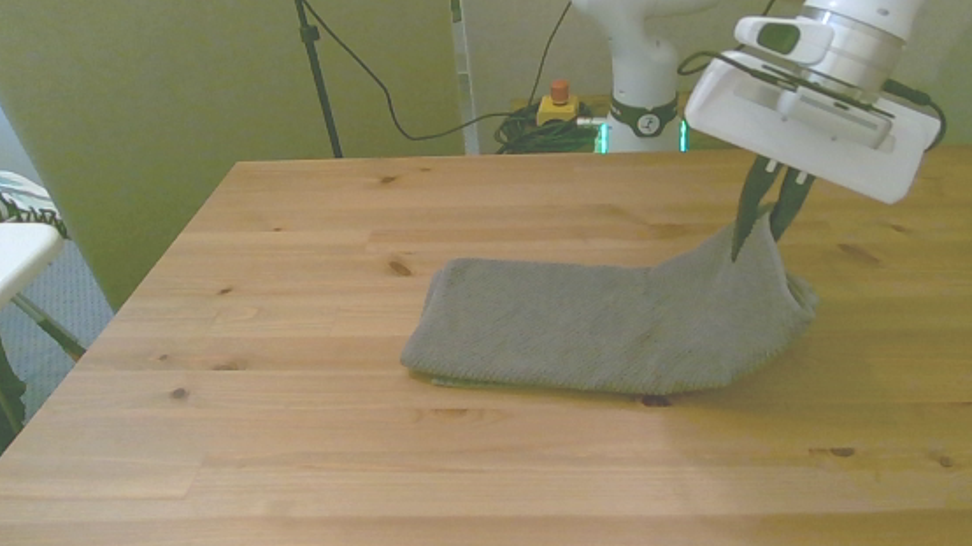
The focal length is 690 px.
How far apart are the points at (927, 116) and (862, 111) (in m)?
0.06
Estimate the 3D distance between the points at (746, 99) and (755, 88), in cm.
1.1
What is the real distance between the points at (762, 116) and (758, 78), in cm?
3.2
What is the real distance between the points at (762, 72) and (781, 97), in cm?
2.8
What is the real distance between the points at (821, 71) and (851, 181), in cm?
10.4
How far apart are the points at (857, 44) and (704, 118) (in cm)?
12.9
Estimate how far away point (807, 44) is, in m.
0.55
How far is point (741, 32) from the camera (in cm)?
55.8
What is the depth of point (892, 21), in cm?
53.2
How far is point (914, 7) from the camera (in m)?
0.54
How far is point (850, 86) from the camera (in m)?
0.56
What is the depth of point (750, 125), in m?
0.59
